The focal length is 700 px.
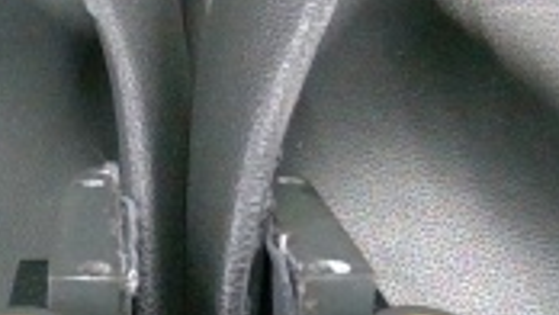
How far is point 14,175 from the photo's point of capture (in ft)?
0.49

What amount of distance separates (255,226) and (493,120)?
100 mm

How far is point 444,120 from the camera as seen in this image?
0.569 feet

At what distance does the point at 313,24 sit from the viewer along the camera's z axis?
0.311 ft

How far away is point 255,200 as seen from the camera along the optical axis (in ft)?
0.30

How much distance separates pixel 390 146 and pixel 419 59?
2.4cm

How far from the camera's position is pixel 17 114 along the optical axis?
6.07 inches

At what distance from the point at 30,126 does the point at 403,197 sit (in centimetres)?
8.4

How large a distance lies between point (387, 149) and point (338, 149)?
11 mm

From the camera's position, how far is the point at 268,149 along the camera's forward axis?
94 mm

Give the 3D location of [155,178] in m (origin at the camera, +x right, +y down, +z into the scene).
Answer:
(-0.017, 0.003, 0.094)

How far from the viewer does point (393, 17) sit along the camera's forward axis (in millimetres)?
176

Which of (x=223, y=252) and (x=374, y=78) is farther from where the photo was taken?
(x=374, y=78)

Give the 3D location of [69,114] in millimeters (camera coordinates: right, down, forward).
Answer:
(-48, -10, 156)

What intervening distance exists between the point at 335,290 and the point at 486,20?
0.391ft

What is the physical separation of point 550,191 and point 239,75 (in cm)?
10.6

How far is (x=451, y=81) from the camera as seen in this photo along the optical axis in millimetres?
177

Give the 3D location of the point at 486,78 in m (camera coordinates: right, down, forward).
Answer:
(0.047, -0.018, 0.179)

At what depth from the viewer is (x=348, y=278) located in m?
0.08
